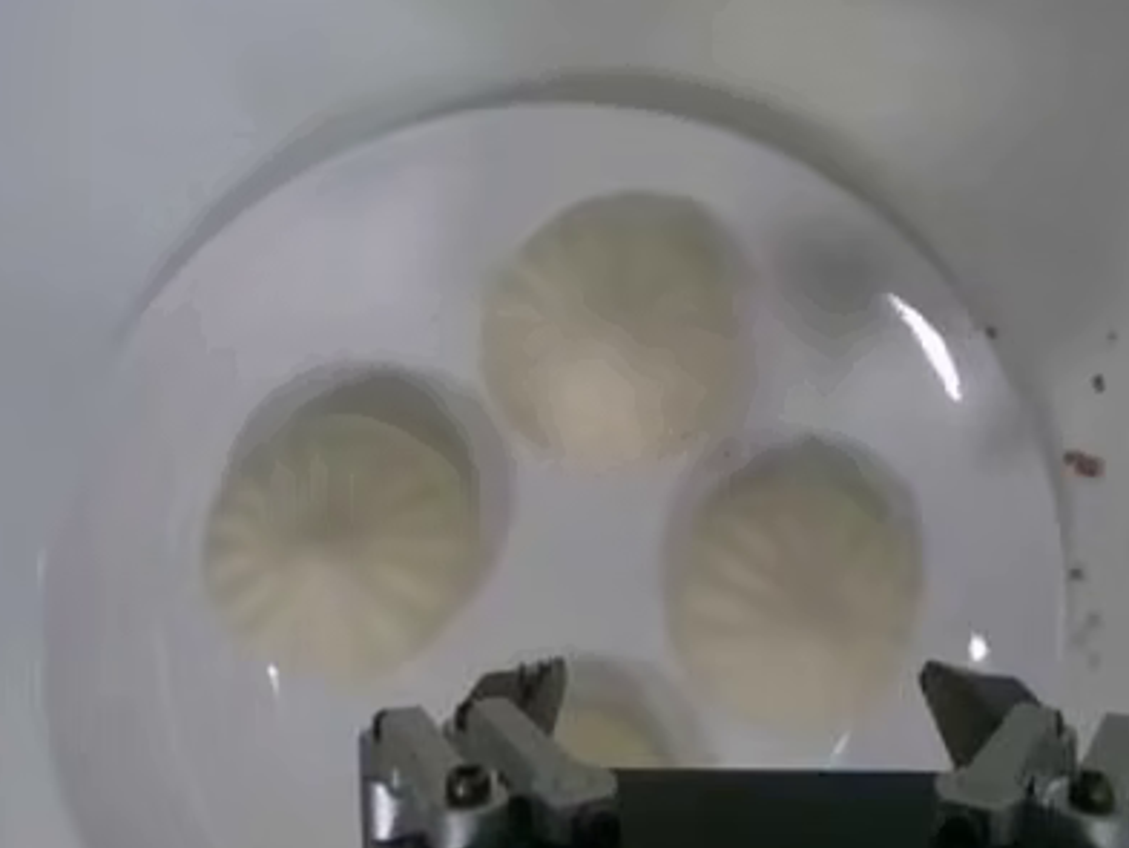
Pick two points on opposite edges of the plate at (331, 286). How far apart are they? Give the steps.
Physical span ~ 30.0 cm
Edge pixels: (47, 684), (979, 330)
Span in pixels = sqrt((979 - 47)**2 + (684 - 330)**2) = 997 px
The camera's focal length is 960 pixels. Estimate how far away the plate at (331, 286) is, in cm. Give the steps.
Distance from the camera = focal length * physical span / span in pixels = 960 * 30.0 / 997 = 28.9 cm
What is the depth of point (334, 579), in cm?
26.3
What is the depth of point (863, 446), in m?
0.320
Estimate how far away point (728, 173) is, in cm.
29.7
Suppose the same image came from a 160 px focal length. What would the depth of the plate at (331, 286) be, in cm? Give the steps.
Distance from the camera = focal length * physical span / span in pixels = 160 * 30.0 / 997 = 4.8 cm
